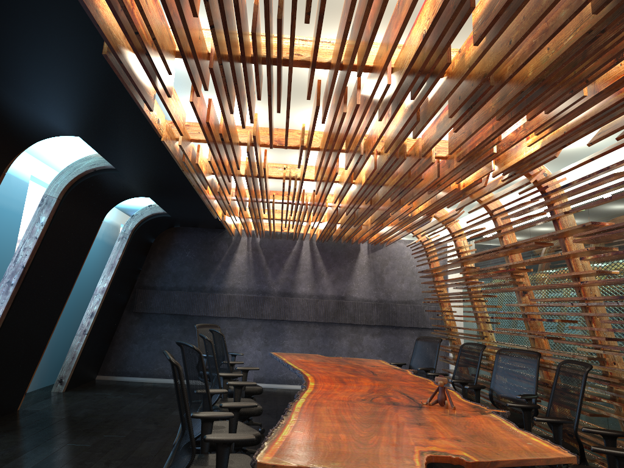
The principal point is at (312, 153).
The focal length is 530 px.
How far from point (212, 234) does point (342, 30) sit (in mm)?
9092

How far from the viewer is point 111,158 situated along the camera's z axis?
5968 mm

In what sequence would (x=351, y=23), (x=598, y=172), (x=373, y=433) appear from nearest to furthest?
(x=373, y=433)
(x=351, y=23)
(x=598, y=172)

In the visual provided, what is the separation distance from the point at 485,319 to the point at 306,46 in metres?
6.04

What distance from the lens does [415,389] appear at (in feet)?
17.7

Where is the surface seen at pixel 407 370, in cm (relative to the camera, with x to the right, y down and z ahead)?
(128, 289, 712)

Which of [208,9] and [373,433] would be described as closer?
[208,9]

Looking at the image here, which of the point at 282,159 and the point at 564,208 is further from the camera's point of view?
the point at 282,159

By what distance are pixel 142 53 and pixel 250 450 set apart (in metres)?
4.24

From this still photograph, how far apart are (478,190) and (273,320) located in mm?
6312

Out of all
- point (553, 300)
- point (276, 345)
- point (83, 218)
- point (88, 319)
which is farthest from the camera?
point (276, 345)

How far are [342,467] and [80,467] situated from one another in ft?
12.0

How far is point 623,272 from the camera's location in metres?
6.02

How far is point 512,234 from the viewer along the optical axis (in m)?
6.65

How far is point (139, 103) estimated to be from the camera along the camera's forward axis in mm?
3948

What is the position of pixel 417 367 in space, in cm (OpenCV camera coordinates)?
(161, 325, 814)

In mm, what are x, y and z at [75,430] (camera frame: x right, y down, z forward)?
(-2807, 3289, 6352)

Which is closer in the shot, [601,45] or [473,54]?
[601,45]

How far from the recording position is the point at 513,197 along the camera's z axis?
884 cm

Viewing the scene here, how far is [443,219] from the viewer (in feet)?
25.3

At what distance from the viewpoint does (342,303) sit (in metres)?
11.1

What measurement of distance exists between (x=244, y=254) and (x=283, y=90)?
6723 mm

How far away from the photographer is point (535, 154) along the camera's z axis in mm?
4668
